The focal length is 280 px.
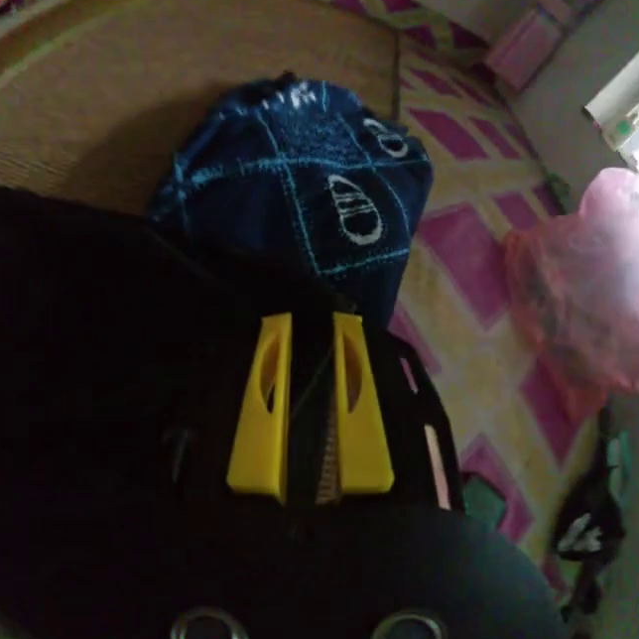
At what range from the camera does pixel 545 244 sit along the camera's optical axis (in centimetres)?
35.8

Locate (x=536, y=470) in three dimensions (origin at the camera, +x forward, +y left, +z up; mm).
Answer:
(295, -309, -213)

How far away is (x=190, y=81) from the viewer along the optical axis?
35.2cm

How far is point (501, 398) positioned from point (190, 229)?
0.399 meters

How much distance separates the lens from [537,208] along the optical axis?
21.50 inches

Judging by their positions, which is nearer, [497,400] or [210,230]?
[210,230]

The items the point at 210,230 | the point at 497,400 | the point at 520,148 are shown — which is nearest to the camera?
the point at 210,230

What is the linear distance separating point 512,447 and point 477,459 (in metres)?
0.071

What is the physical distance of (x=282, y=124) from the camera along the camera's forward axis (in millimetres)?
256

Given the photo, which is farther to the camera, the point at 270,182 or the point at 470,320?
the point at 470,320

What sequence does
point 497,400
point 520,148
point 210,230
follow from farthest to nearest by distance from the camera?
point 520,148
point 497,400
point 210,230

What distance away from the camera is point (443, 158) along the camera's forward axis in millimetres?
454

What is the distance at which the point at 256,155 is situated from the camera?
0.233 m

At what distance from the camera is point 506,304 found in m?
0.370

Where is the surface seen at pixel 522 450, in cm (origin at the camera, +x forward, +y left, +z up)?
(29.7, -27.4, -17.5)

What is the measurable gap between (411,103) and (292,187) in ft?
1.700

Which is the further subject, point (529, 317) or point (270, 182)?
point (529, 317)

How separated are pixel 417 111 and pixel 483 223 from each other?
31.6 cm

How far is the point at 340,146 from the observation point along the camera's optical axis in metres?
0.278

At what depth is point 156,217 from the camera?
213mm

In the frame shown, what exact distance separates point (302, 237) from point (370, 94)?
478mm

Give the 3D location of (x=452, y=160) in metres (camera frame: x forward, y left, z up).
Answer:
(0.465, -0.264, 0.311)

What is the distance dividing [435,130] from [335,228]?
18.32 inches
